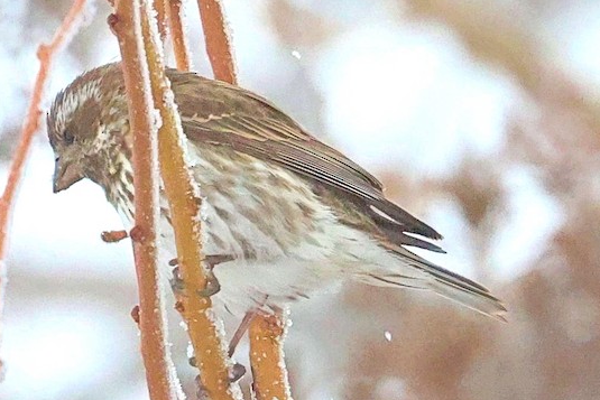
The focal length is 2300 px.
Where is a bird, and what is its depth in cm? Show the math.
Position in the image: (257, 196)
Edge pixels: (55, 99), (504, 313)
Span in pixels = √((504 − 55)² + (313 − 99)²) = 497 px
Physical span ≈ 14.3 cm
Depth = focal length × physical span ÷ span in pixels = 2300 × 14.3 ÷ 497 = 66.2 cm
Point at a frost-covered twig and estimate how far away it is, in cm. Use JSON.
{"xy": [0, 272], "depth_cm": 62.5}
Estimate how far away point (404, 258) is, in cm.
63.9
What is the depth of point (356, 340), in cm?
85.4
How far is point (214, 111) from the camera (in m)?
0.633
